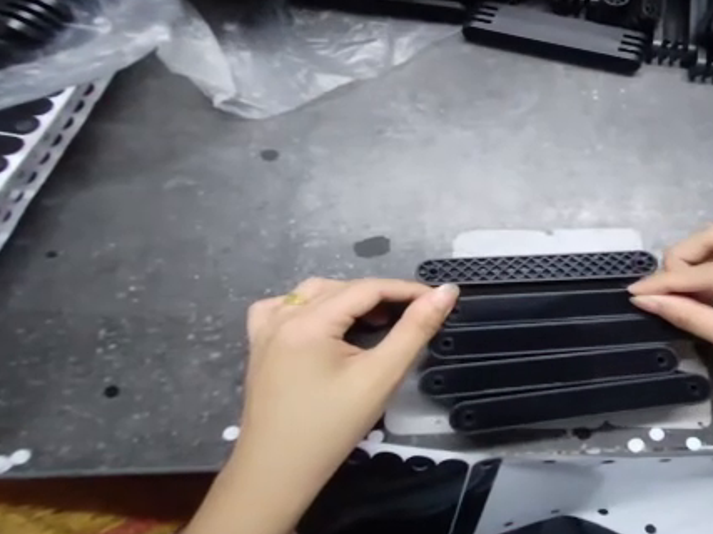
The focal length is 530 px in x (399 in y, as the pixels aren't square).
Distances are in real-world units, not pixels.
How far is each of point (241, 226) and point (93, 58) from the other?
136 mm

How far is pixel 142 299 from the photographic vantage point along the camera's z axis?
36.9 cm

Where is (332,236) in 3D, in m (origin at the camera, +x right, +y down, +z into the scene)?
(-0.013, -0.027, 0.353)

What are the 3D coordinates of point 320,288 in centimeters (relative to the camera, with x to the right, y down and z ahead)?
(-1.6, 1.4, 30.5)

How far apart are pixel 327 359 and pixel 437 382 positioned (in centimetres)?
5.9

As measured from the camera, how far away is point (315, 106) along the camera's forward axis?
0.380 metres

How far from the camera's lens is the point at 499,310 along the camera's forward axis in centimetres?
28.4

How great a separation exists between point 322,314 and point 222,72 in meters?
0.244

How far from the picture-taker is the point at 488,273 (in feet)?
0.947

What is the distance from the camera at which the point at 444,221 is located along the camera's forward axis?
13.31 inches

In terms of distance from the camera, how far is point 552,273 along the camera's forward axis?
280 millimetres

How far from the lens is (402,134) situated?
0.360 meters

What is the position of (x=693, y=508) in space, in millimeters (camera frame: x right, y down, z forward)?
(225, 218, 337)

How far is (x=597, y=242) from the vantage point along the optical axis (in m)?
0.310

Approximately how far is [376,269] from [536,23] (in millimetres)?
255

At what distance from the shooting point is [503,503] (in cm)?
36.9
